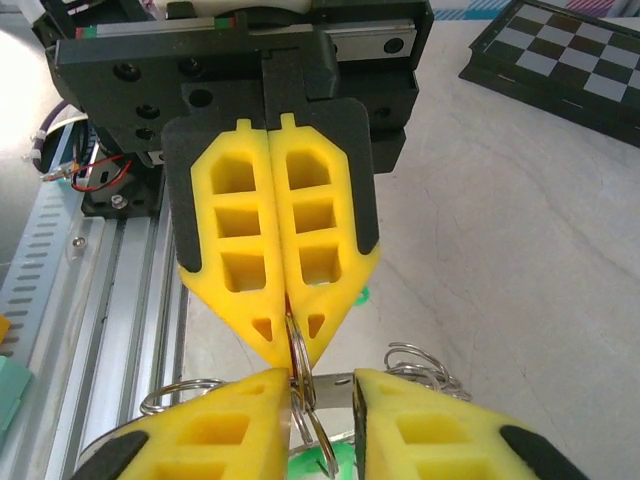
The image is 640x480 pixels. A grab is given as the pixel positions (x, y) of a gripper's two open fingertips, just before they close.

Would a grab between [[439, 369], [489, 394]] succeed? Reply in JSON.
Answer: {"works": false, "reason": "finger_hits_object"}

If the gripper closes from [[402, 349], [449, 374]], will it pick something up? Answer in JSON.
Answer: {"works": true}

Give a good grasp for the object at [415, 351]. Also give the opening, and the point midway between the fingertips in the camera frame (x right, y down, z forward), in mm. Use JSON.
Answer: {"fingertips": [[387, 349], [462, 380]], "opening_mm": 57, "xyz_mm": [81, 91, 289]}

